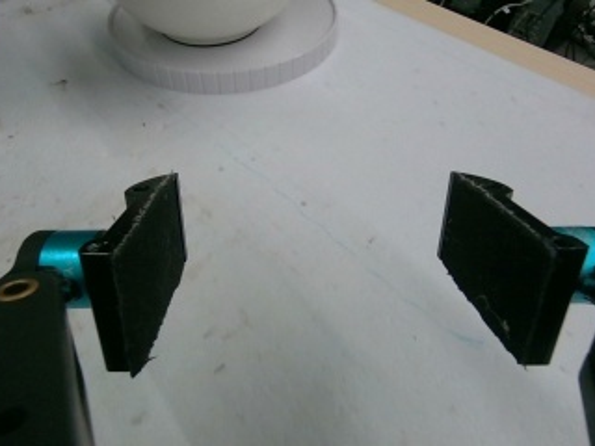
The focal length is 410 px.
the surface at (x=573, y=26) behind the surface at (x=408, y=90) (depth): 120.3 centimetres
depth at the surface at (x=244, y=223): 19.2 centimetres
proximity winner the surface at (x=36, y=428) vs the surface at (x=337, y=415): the surface at (x=36, y=428)
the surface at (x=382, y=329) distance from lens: 16.2 centimetres
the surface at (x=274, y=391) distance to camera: 14.6 centimetres
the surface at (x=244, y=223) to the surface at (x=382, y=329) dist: 7.8 centimetres
